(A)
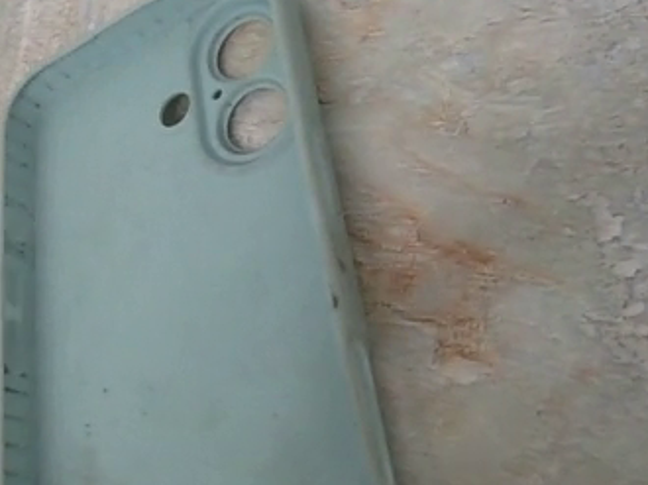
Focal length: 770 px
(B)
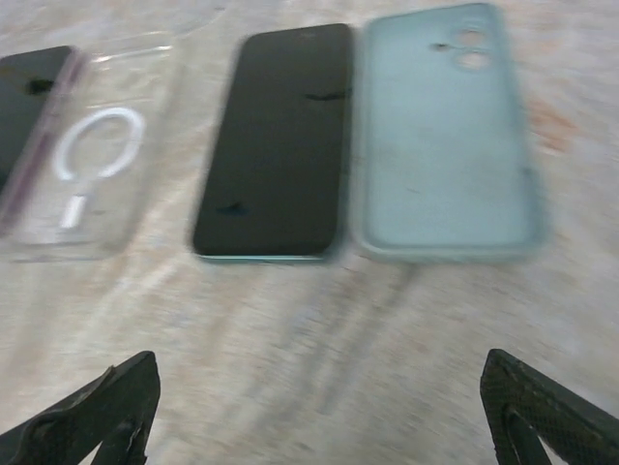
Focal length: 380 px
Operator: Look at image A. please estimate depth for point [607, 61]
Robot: Somewhere near 11.8 centimetres.
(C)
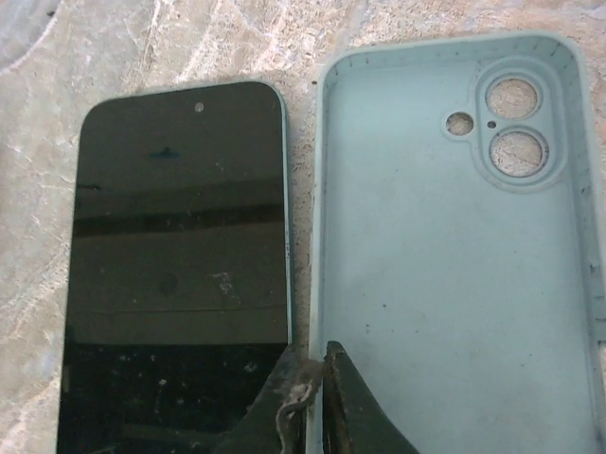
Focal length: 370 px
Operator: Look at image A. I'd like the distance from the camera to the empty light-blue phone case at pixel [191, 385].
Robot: The depth is 14.4 centimetres.
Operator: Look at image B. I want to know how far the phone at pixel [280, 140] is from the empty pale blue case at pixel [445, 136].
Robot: I get 7.9 centimetres.
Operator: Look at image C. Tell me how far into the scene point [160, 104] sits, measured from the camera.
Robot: Depth: 12.2 centimetres.
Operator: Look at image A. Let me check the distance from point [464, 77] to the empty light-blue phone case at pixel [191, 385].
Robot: My estimate is 7.4 centimetres.
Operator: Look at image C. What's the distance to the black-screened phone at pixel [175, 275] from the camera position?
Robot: 11.0 centimetres or so.
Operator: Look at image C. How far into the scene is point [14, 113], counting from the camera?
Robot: Maybe 14.5 centimetres.
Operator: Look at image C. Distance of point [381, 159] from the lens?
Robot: Around 11.5 centimetres.
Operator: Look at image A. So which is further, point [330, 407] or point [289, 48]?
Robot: The farther one is point [289, 48].
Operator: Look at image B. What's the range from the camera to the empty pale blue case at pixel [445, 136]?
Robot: I'd estimate 17.9 centimetres.
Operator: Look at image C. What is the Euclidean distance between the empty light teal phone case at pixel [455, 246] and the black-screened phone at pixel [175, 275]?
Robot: The distance is about 8.2 centimetres.
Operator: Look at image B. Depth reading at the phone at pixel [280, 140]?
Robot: It's roughly 18.5 centimetres from the lens.
